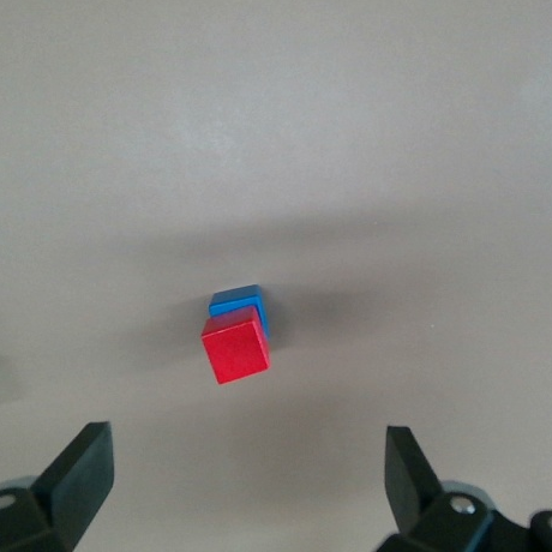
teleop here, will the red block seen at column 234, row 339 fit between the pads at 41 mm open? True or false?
false

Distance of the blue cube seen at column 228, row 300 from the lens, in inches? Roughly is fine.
18

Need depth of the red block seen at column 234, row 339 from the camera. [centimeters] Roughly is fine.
40

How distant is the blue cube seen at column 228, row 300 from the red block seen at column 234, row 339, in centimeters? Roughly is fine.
6

